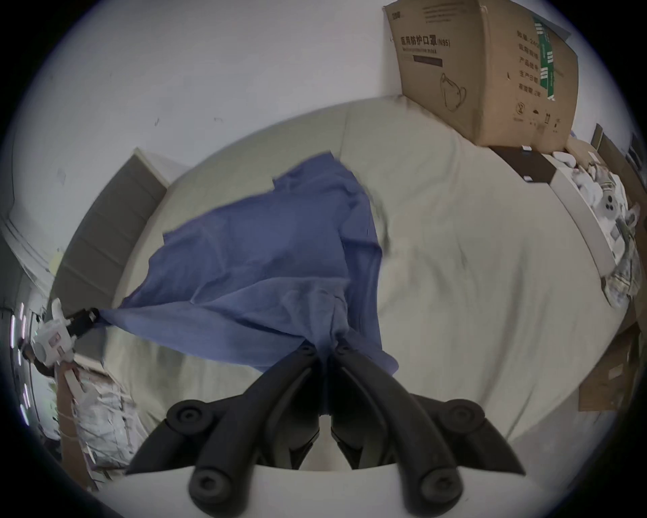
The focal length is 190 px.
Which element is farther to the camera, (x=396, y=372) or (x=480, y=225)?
(x=480, y=225)

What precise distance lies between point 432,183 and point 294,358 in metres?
0.374

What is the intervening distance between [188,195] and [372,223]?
76.7 cm

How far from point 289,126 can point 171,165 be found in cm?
85.2

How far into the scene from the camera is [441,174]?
1.049 feet

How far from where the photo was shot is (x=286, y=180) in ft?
1.291

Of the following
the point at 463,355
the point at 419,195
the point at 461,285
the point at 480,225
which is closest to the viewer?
the point at 463,355

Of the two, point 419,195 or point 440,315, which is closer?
point 440,315

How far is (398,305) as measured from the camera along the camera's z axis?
0.230 meters

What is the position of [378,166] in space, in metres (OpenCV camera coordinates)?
(0.121, -0.204, 0.377)

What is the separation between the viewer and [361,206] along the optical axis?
0.985 ft

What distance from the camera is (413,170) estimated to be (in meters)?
0.344

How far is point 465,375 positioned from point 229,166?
874 mm

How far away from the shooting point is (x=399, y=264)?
257 mm

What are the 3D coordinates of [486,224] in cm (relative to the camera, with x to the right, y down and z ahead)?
(27.6, -5.9, 24.4)

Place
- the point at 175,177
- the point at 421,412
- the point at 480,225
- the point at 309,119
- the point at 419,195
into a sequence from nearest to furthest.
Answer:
the point at 421,412 → the point at 480,225 → the point at 419,195 → the point at 309,119 → the point at 175,177

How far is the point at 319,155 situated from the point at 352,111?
15.63 inches

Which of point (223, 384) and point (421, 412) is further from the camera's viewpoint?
point (223, 384)

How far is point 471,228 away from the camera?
24.9 cm

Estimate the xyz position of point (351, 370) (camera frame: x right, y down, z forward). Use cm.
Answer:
(1.2, 4.8, 7.3)

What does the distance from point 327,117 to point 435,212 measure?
2.061 ft

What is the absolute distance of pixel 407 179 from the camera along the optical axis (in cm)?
33.4

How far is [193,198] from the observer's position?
60.1 cm
